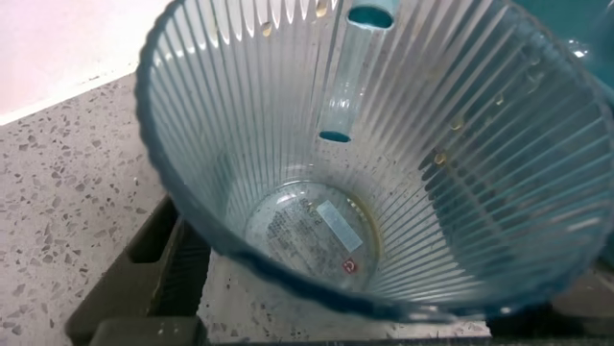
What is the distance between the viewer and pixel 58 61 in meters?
0.155

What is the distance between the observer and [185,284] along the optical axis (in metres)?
0.077

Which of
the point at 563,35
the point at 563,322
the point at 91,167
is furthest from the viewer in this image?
the point at 563,35

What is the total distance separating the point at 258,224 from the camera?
14.2 centimetres

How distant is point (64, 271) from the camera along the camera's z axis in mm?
127

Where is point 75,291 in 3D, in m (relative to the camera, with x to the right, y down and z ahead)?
(-0.091, 0.048, 0.124)

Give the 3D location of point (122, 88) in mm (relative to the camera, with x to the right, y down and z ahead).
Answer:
(-103, -48, 177)

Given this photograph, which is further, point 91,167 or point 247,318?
point 91,167

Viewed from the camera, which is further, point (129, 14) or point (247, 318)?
point (129, 14)

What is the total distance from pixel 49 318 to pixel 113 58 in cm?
13.2

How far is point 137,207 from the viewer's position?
0.472 feet

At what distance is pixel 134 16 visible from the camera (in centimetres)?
16.4

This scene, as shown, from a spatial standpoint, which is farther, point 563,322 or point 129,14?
point 129,14

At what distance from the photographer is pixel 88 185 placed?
0.481 ft

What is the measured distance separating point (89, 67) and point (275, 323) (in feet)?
0.538

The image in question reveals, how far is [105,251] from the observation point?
13.2 cm

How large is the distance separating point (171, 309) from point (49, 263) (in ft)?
0.312

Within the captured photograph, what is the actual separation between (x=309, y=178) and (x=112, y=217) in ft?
0.304

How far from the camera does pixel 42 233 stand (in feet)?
0.437

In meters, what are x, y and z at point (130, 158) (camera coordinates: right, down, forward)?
(-0.086, -0.007, 0.156)

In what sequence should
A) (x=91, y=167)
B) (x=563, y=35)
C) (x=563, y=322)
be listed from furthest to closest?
(x=563, y=35)
(x=91, y=167)
(x=563, y=322)

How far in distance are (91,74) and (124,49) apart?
0.023 metres

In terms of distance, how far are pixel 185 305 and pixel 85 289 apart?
7.8cm
